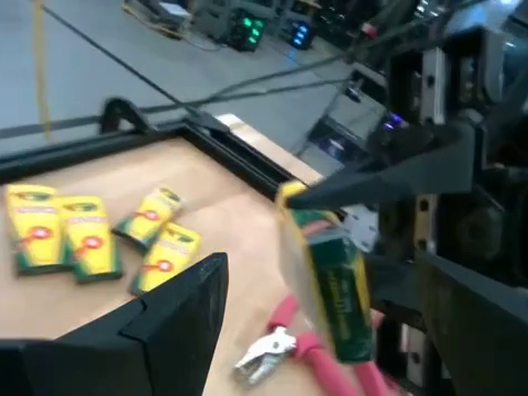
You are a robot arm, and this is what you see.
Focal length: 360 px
Query: Distance, please: fingertips to the yellow crayon pack at (x=96, y=256).
Result: ~10.2 inches
Query: Left/right offset of the yellow crayon box at (x=42, y=257) with respect to the end effector?
Result: 8.0 inches to the left
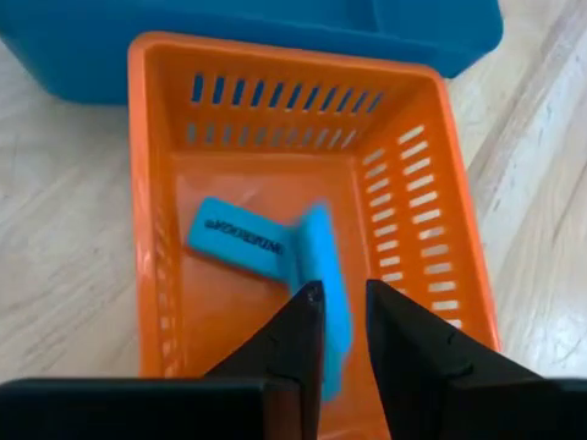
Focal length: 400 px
Query: Distance, please: fingertips to the orange tray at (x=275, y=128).
Result: ~3.2 inches
